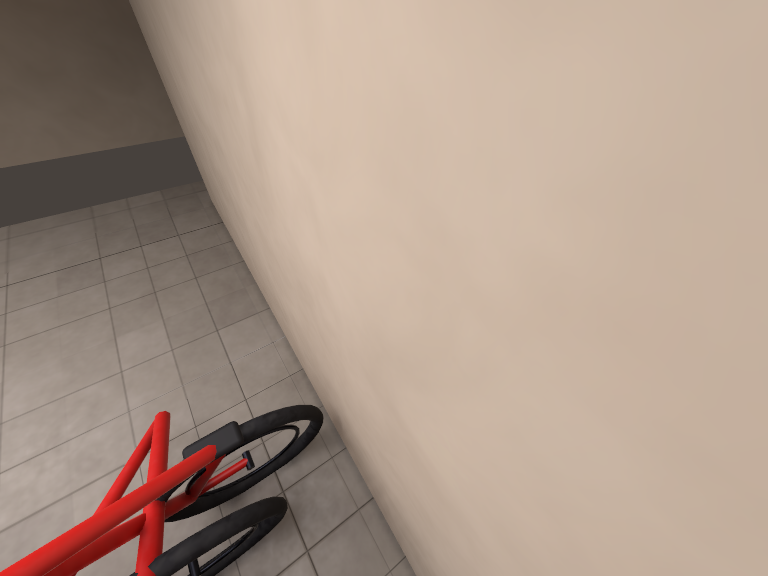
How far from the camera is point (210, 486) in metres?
1.369

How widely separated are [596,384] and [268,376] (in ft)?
7.032

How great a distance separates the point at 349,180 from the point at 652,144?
13.17 inches

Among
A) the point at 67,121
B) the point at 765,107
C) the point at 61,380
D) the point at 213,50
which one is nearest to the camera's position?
the point at 765,107

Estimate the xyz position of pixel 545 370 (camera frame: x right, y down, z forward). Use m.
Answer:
(0.137, 0.070, 0.259)

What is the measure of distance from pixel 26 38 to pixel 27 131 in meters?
0.870

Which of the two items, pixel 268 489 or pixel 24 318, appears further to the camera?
pixel 24 318

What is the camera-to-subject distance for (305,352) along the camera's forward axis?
5.388ft

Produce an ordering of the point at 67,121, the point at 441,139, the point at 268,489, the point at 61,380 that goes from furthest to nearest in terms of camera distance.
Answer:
the point at 67,121, the point at 61,380, the point at 268,489, the point at 441,139

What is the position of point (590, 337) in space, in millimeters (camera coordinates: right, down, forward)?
(144, 34, 212)

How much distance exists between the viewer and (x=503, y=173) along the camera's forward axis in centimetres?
21.7

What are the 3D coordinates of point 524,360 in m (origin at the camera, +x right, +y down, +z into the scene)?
(0.127, 0.066, 0.275)

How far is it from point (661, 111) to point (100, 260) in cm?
349.5

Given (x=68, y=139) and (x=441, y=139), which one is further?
(x=68, y=139)

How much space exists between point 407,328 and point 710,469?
0.319 meters

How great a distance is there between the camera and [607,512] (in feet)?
0.869

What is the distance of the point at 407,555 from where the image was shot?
1.487 m

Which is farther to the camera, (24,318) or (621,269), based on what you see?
(24,318)

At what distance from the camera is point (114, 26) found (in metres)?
2.992

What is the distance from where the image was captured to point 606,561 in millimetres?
291

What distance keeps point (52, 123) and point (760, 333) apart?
5.078 m

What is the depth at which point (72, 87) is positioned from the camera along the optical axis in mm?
3107

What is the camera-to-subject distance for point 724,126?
125 mm
